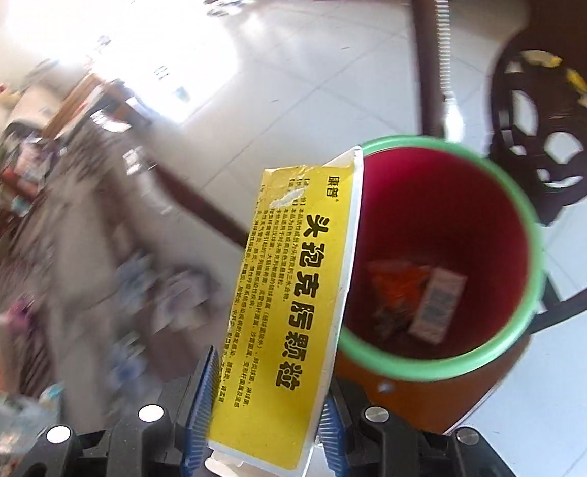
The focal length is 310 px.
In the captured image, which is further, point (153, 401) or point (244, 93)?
point (244, 93)

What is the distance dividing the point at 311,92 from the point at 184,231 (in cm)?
132.1

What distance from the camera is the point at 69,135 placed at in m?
1.662

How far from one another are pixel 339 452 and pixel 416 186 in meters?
0.355

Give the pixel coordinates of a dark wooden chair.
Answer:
(551,125)

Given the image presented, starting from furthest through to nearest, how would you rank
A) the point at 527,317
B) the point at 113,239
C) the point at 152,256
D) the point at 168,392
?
the point at 113,239, the point at 152,256, the point at 527,317, the point at 168,392

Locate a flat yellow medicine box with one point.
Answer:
(292, 303)

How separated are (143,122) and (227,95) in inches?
30.00

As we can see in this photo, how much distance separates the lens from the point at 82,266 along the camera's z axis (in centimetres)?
33.3

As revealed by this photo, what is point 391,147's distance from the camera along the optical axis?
325mm

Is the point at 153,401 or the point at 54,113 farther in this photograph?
the point at 54,113

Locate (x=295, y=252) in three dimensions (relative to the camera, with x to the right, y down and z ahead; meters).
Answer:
(0.001, 0.005, 0.102)

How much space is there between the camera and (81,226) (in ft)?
1.220

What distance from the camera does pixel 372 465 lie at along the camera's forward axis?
0.192ft

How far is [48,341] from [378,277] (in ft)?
1.606

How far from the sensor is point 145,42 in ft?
9.761

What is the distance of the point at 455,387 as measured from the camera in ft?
1.319

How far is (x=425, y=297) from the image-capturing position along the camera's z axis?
43.6 cm

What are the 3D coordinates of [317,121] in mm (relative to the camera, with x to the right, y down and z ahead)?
(113, -515, 1308)
